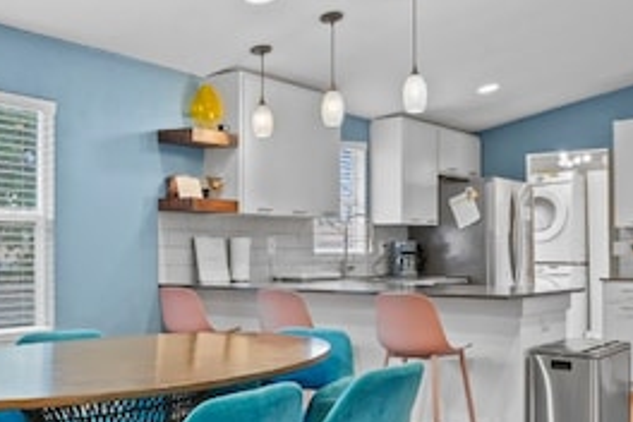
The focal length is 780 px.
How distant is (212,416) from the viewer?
1705mm

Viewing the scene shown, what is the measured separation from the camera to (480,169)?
7.78 metres

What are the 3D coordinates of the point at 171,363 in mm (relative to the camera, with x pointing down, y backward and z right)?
(460, -2289, -438)

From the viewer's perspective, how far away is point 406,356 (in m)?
3.65

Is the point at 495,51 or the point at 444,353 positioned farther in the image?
the point at 495,51

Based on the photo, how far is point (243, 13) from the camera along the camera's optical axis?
431 cm

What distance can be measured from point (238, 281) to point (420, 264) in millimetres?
2332

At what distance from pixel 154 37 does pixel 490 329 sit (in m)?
2.45

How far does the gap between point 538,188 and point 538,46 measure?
1946mm

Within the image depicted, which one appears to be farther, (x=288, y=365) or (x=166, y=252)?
(x=166, y=252)

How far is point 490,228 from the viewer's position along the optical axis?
665 centimetres

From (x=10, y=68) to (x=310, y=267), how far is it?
2.81m

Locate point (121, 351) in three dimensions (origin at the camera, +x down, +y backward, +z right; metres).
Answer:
(0.48, -2.57, -0.67)

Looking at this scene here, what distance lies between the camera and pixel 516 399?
12.3 feet

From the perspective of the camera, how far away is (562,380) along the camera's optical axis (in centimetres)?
364

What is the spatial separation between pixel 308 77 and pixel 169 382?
389 centimetres

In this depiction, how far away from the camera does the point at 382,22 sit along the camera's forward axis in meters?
4.73

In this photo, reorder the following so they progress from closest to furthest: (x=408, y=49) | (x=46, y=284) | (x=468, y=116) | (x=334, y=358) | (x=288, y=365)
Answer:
(x=288, y=365)
(x=334, y=358)
(x=46, y=284)
(x=408, y=49)
(x=468, y=116)

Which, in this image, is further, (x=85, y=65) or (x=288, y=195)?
(x=288, y=195)

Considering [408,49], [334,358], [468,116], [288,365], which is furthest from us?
[468,116]

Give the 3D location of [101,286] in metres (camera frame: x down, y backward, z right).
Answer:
(0.45, -4.45, -1.26)

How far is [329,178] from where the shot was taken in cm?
572

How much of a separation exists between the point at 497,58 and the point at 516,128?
204 centimetres
